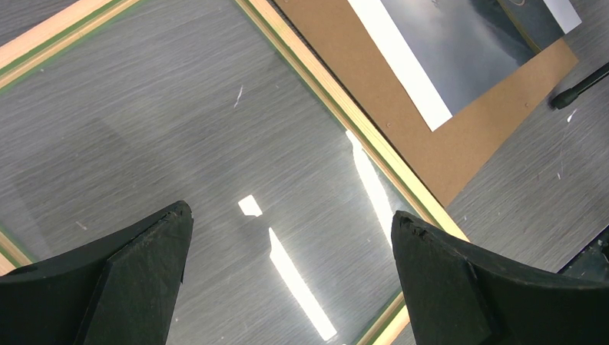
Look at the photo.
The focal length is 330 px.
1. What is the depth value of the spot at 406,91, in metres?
0.384 metres.
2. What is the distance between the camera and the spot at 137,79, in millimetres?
313 millimetres.
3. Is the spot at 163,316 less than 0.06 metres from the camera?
No.
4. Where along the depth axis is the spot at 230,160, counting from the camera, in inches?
12.9 inches.
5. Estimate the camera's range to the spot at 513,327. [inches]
2.7 inches.
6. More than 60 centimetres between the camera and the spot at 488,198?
No.
